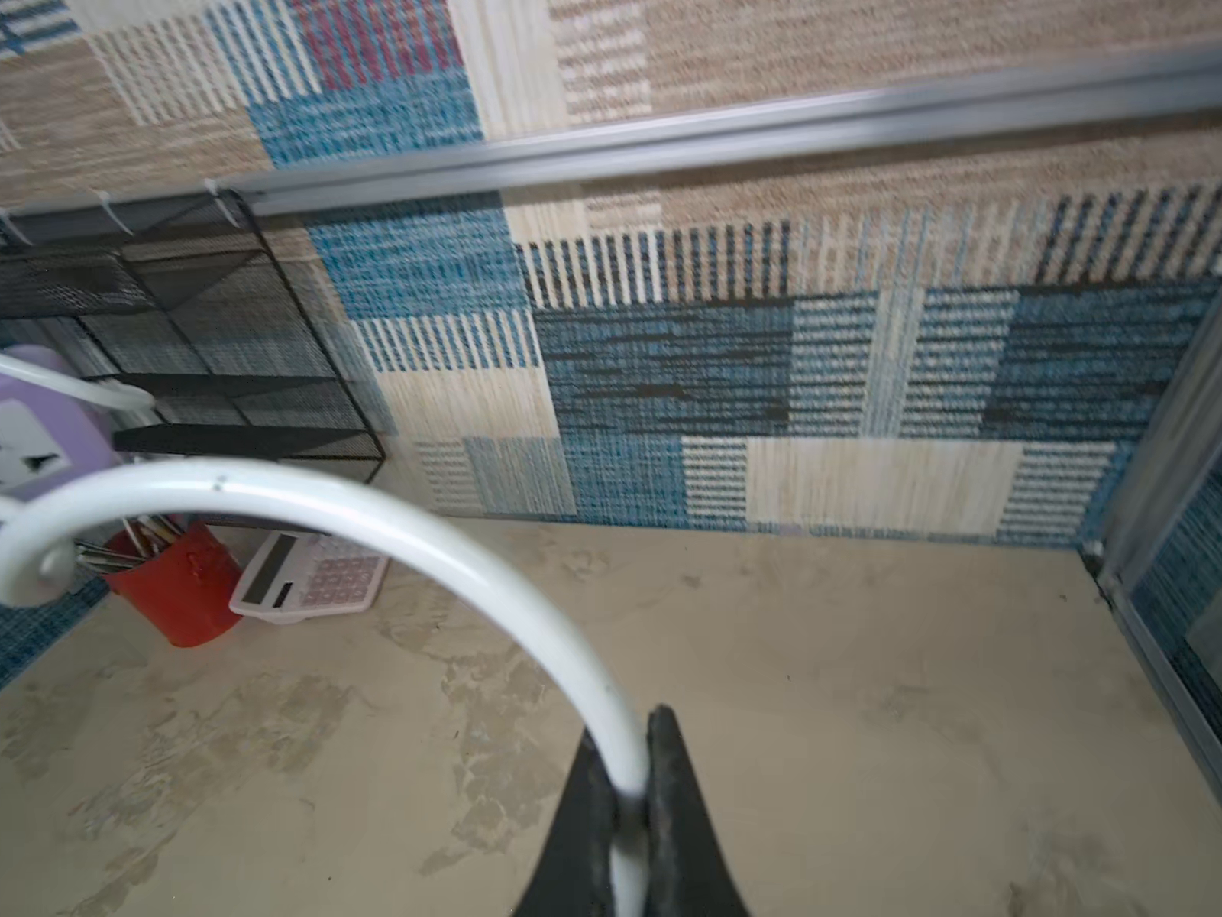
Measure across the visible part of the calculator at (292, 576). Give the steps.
Physical size: about 15.6 cm
Opposite edges: (247, 566), (374, 596)
Size in the image = sqrt((374 - 247)^2 + (596 - 566)^2) = 130 px
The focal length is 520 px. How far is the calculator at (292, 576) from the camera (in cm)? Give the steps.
Depth = focal length * physical size / size in the image = 520 * 15.6 / 130 = 62.4 cm
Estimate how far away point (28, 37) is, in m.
0.448
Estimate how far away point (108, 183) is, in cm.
52.2
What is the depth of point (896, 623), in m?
0.475
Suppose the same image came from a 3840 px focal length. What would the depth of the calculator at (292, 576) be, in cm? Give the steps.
Depth = focal length * physical size / size in the image = 3840 * 15.6 / 130 = 460.8 cm
